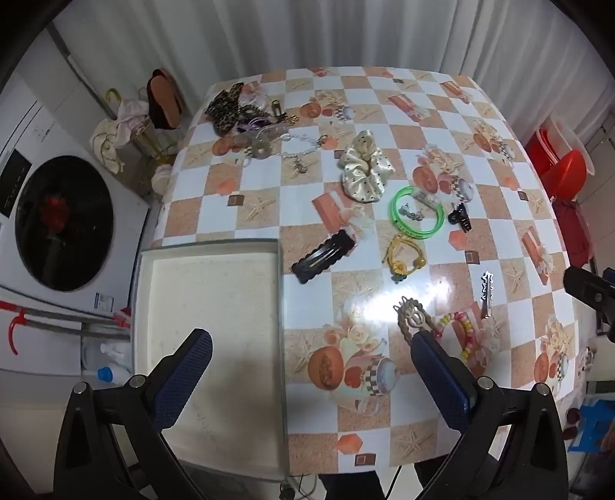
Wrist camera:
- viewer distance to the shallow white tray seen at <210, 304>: 11.0in
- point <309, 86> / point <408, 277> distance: 17.4in
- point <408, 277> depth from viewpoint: 10.9in
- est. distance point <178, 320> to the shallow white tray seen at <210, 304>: 2.1in
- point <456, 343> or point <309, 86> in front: Point <456, 343>
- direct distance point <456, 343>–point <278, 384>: 8.8in
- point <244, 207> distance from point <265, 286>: 4.8in
